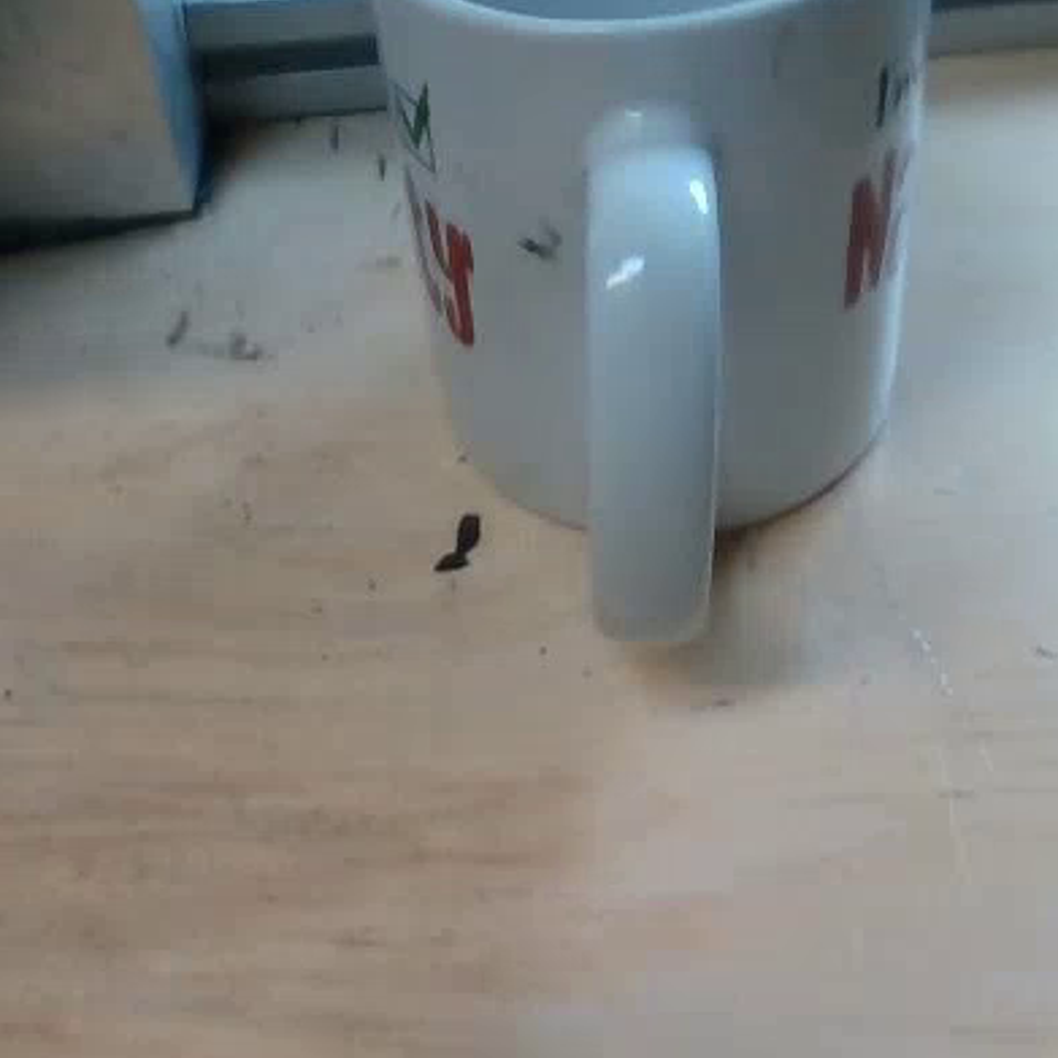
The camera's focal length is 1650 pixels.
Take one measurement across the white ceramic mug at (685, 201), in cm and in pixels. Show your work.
True span ≈ 7.6 cm
Edges: (409, 201), (907, 201)
Span in the image = 907 − 409 = 498 px
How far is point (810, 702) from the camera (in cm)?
25.3
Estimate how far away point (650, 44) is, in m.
0.216
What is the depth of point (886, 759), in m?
0.244
